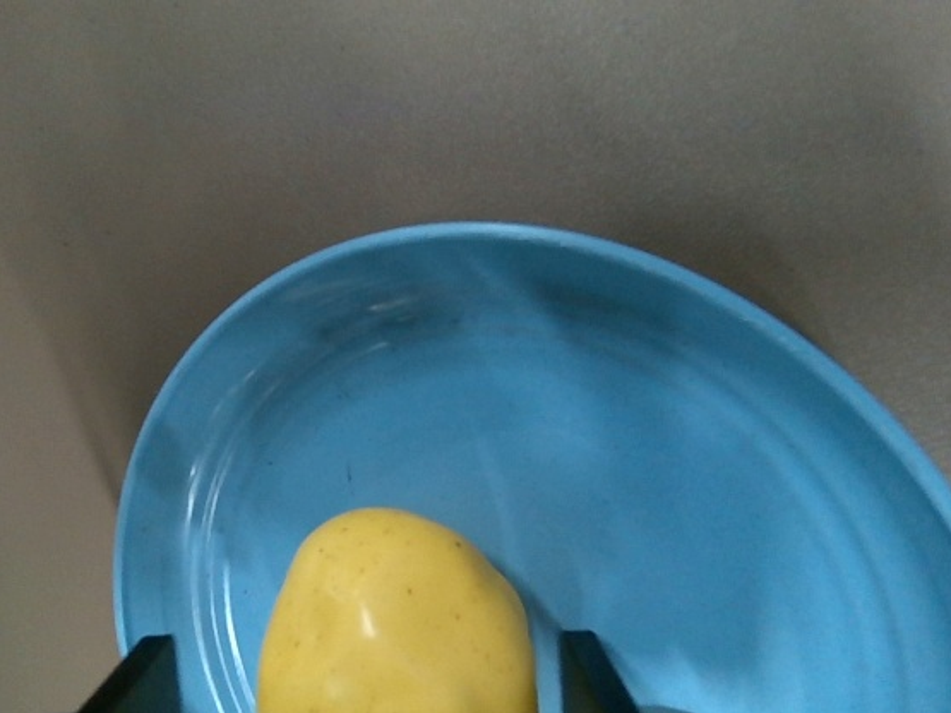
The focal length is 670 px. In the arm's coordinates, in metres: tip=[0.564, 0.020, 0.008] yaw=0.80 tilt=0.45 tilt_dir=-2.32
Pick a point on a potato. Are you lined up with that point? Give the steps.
Potato: pixel (396, 676)
Going straight down, the gripper lands at: (370, 655)
Offset right in the picture ≈ 0.026 m
Offset up in the picture ≈ 0.018 m (as if seen from straight overhead; perspective puts the point's pixel below the landing spot)
Picture right, in the arm's axes = (cos(yaw), sin(yaw)) = (cos(0.80), sin(0.80)) = (0.697, 0.717)
Picture up, in the arm's axes = (-sin(yaw), cos(yaw)) = (-0.717, 0.697)
Move = offset right · picture right + offset up · picture up = 0.026 · (0.697, 0.717) + 0.018 · (-0.717, 0.697) = (0.005, 0.031) m
New position = tip + move = (0.564, 0.020) + (0.005, 0.031) = (0.569, 0.051) m
Distance to move = √(0.005² + 0.031²) = 0.031 m
Lined up (within 0.02 m)? 0.031 ≥ 0.02, so no
